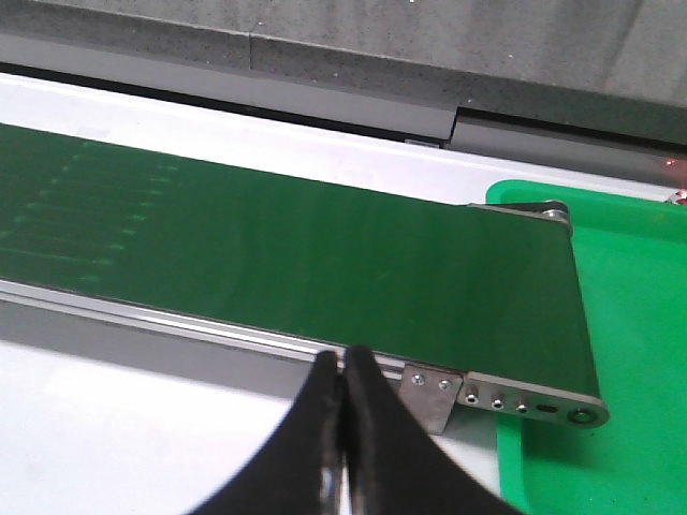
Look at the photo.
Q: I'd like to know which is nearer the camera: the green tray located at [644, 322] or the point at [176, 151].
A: green tray located at [644, 322]
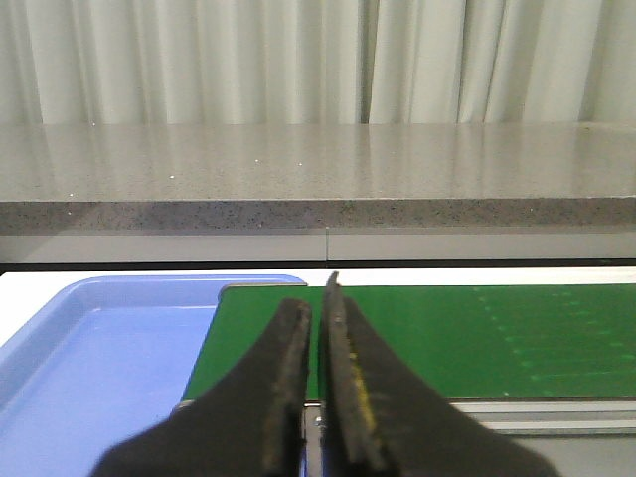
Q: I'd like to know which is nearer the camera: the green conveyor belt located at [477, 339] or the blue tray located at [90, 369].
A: green conveyor belt
